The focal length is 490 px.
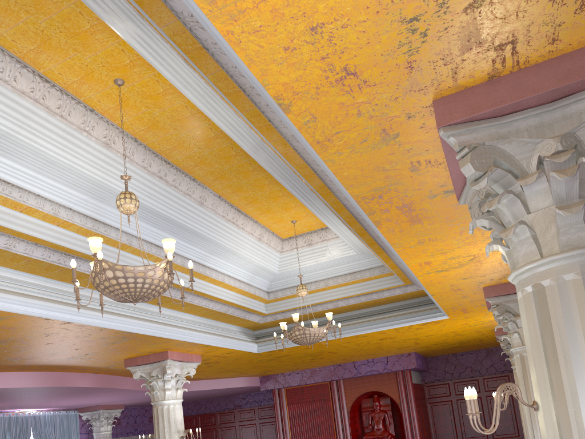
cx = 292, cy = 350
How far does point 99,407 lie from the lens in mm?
15806

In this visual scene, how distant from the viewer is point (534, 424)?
22.0 feet

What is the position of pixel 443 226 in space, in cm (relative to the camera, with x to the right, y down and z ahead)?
(133, -109, 431)

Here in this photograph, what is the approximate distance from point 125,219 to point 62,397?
300 inches

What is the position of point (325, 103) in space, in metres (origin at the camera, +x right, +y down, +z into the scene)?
(0.16, -1.23, 2.42)

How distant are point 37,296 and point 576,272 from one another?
545 centimetres

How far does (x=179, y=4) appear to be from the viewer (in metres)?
2.46

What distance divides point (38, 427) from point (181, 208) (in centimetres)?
1114

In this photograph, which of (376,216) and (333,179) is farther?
(376,216)

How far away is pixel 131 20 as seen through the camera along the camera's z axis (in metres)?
3.24

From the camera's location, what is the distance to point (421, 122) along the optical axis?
106 inches

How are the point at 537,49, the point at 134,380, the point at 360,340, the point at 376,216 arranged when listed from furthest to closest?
the point at 134,380
the point at 360,340
the point at 376,216
the point at 537,49

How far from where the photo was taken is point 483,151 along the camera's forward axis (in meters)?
2.48

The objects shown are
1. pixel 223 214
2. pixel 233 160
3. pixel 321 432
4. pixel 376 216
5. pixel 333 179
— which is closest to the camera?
pixel 333 179

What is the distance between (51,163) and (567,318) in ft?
15.4

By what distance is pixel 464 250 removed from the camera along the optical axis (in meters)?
5.06

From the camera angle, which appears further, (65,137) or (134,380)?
(134,380)

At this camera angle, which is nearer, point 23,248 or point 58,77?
point 58,77

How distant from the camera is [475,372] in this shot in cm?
1530

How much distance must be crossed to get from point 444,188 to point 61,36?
3.25m

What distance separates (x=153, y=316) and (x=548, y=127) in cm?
634

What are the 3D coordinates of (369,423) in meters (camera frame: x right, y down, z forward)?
(2.33, 2.21, 14.85)

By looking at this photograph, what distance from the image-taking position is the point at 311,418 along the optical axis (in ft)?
50.2
